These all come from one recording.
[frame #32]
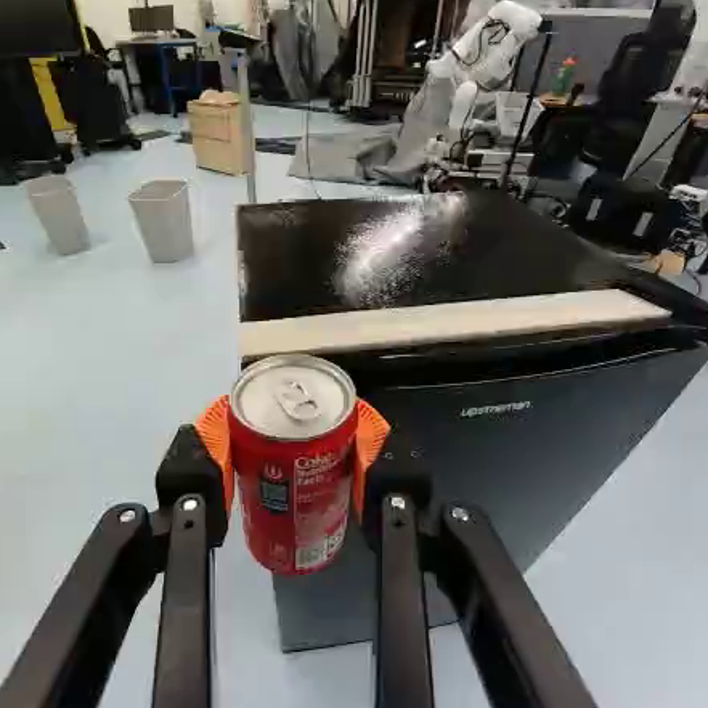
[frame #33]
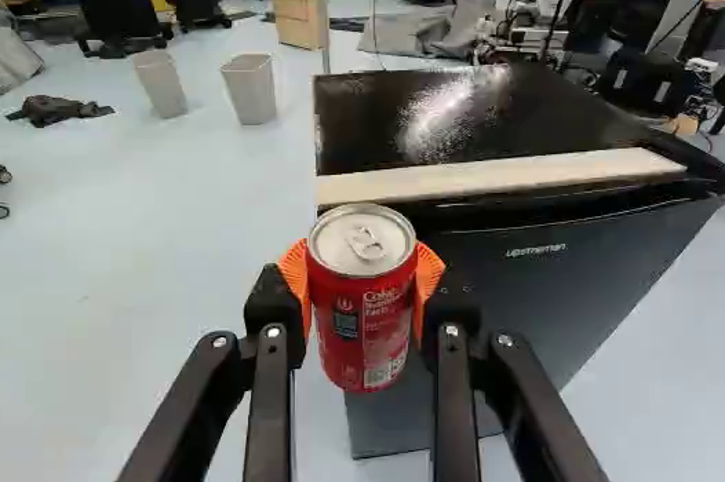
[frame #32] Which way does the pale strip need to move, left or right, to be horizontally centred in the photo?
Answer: left
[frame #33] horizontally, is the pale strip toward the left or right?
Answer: right
